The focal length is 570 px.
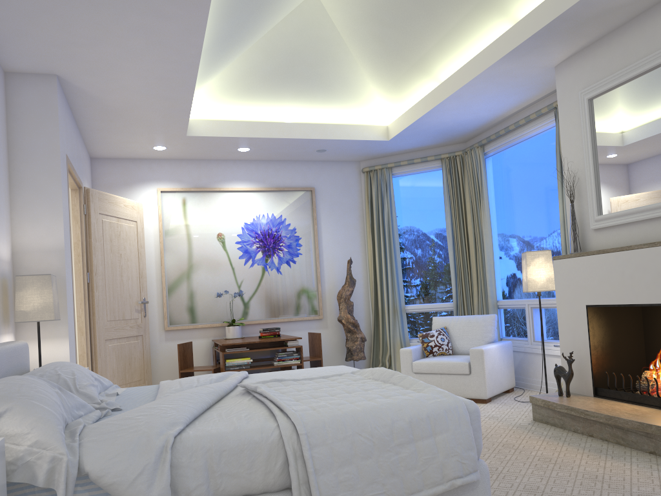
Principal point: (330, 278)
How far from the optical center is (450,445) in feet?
6.71

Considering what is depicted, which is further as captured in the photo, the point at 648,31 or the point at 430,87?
the point at 430,87

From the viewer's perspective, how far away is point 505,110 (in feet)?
16.6

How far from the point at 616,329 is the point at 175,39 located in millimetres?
3369

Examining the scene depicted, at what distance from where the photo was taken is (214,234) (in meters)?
6.03

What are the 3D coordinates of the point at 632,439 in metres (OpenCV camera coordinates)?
(1.66, 0.88, 3.14)

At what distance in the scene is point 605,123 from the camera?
3689 millimetres

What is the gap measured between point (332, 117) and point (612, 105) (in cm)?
278

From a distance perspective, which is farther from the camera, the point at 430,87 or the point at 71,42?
the point at 430,87

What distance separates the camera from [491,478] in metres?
2.80

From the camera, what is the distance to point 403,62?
490cm

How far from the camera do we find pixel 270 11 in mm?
4386

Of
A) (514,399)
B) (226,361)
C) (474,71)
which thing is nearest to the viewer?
(474,71)

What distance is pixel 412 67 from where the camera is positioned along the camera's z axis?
491cm

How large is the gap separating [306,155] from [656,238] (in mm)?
3688

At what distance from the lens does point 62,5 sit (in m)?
2.90

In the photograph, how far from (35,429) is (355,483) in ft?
3.32

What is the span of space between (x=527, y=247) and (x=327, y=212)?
7.32 ft

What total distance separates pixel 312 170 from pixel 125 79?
2805 millimetres

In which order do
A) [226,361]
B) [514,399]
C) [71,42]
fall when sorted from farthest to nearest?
1. [226,361]
2. [514,399]
3. [71,42]

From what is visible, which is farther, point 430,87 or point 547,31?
point 430,87

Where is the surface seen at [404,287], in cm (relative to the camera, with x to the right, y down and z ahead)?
(83, 9, 641)

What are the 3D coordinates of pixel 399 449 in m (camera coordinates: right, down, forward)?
(0.24, 0.60, 2.01)
